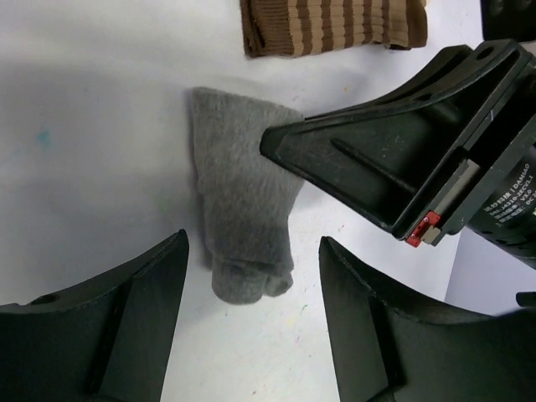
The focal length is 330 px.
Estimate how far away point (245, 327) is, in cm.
23.6
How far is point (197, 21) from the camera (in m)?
0.156
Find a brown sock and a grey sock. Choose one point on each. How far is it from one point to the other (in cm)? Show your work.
Brown sock: at (295, 28), depth ≈ 18.8 cm
Grey sock: at (248, 193), depth ≈ 17.1 cm
Offset in the image plane ≈ 9.9 cm
Depth offset = 18.8 − 17.1 = 1.7 cm
Straight-line distance = √(offset in the image plane² + depth offset²) = √(9.9² + 1.7²) = 10.0 cm
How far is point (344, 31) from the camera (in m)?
0.224
